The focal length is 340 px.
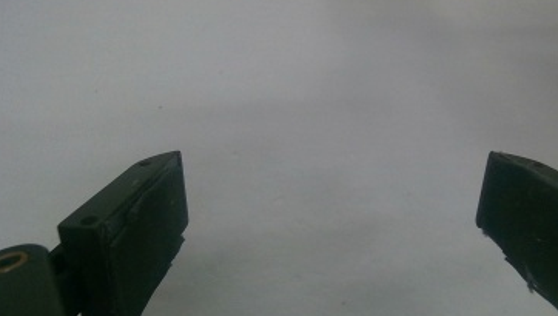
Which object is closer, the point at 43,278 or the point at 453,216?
the point at 43,278

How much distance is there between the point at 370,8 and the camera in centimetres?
21.4

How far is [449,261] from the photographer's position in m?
0.124

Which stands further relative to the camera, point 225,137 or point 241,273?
point 225,137

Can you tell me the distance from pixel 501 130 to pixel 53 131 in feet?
0.683

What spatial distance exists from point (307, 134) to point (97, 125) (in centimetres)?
8.9

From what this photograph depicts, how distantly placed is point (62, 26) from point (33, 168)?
0.085 metres

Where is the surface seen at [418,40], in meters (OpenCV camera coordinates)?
(0.086, -0.072, 0.201)

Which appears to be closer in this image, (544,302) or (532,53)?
(544,302)

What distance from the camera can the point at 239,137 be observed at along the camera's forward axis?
147mm

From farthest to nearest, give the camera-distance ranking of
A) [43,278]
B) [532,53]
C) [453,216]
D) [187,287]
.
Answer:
[532,53] → [453,216] → [187,287] → [43,278]

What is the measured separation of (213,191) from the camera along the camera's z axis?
0.131 metres

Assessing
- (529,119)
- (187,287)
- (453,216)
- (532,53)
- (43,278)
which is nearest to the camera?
(43,278)

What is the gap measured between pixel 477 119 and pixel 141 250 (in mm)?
169

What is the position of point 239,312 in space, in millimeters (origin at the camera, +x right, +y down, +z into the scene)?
(-13, 50, 108)

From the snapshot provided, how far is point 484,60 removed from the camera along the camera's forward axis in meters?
0.197

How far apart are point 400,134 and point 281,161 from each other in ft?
0.197

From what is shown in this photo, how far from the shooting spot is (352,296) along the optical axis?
0.114m

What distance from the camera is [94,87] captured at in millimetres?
155

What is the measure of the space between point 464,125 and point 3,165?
0.659 ft

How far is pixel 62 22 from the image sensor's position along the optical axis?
17.6cm

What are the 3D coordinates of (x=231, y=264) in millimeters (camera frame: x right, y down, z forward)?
(-16, 37, 117)

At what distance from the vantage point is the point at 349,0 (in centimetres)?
21.7
